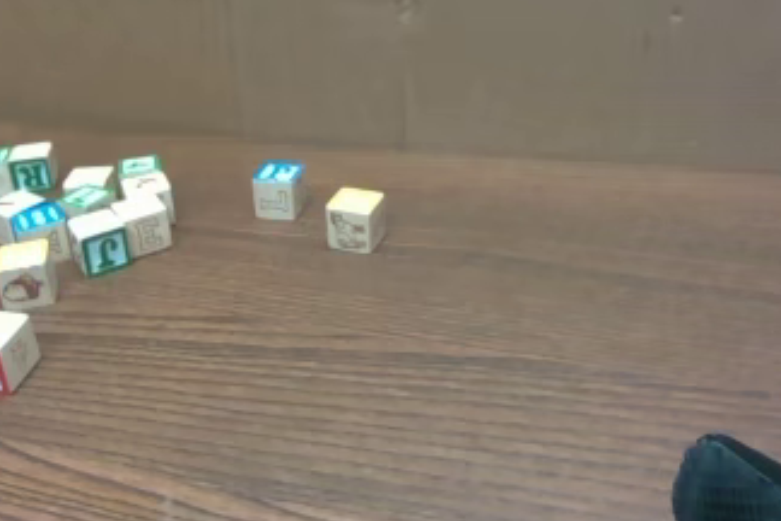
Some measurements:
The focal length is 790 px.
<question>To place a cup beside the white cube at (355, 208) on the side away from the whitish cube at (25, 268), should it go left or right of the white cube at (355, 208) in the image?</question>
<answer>Right</answer>
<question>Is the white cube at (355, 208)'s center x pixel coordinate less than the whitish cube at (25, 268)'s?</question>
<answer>No</answer>
